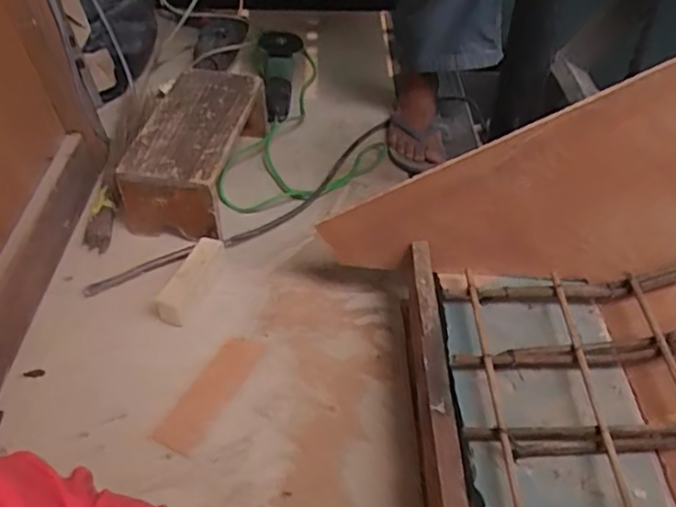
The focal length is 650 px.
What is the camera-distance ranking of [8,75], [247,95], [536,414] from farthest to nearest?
1. [247,95]
2. [8,75]
3. [536,414]

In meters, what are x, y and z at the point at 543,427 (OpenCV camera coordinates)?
(0.254, 0.215, 0.805)

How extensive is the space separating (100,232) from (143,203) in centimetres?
10.1

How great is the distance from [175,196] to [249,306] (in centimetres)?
22.3

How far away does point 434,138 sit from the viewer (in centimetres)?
137.5

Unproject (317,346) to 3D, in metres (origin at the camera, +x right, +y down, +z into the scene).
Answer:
(-0.033, 0.147, 1.025)

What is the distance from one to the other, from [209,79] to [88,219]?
38.1 centimetres

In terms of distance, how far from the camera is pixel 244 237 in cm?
116.6

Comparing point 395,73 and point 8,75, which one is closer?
point 8,75

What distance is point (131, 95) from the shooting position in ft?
4.92

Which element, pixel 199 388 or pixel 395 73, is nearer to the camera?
pixel 199 388

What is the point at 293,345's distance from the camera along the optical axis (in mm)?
1027

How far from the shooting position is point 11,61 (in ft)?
3.54

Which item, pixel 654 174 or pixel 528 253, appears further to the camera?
pixel 528 253

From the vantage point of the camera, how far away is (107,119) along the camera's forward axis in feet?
4.99

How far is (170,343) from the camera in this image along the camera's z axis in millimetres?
1019

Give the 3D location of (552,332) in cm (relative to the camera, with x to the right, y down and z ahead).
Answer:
(31.3, 11.6, 94.8)

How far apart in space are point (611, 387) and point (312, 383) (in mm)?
417

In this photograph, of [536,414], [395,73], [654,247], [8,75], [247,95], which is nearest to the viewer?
[536,414]

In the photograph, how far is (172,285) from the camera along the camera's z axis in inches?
41.66

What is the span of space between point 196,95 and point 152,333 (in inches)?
19.71

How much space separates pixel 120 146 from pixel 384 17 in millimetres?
850

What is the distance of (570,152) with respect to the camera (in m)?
0.85
